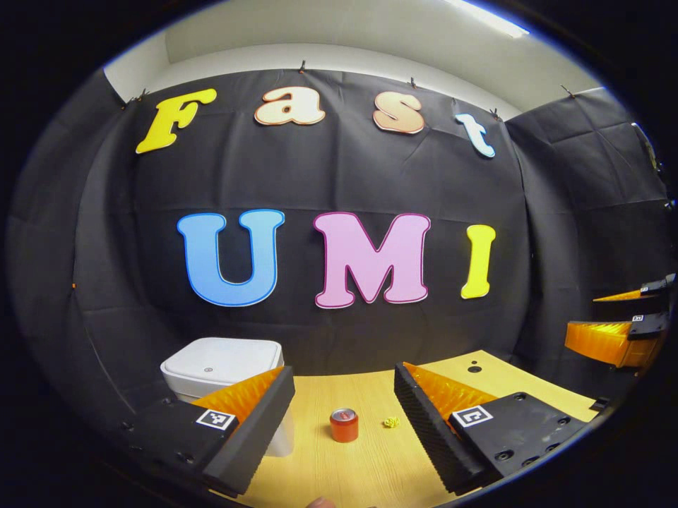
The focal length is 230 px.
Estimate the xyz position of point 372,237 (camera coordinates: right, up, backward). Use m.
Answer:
(0.099, 0.056, -0.659)

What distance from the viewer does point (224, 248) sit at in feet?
2.006

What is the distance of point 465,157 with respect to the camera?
694 millimetres

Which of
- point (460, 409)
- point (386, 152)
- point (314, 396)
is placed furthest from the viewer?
point (386, 152)

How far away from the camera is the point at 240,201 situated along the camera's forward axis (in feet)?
2.017

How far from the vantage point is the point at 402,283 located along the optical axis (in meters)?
0.670

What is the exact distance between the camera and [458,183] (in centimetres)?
68.8

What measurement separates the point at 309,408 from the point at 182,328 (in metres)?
0.519

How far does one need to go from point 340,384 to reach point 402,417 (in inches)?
10.36

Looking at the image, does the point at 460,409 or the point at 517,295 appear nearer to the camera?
the point at 460,409

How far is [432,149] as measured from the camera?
2.239ft

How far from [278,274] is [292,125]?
21.93 inches

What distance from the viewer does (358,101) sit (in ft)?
2.177

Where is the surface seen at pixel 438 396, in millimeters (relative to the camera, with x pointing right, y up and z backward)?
(51, -83, -86)

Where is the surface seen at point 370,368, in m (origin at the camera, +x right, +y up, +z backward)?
(0.110, -0.464, -0.705)

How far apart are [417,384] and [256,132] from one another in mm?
813

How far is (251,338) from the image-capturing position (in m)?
0.642

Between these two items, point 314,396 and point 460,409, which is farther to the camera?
point 314,396

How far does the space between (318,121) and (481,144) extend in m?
0.661

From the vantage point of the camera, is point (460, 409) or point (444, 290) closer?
point (460, 409)

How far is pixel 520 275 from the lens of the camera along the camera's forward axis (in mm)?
725

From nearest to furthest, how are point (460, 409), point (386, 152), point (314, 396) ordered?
1. point (460, 409)
2. point (314, 396)
3. point (386, 152)

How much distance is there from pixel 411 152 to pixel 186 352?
89.4 cm
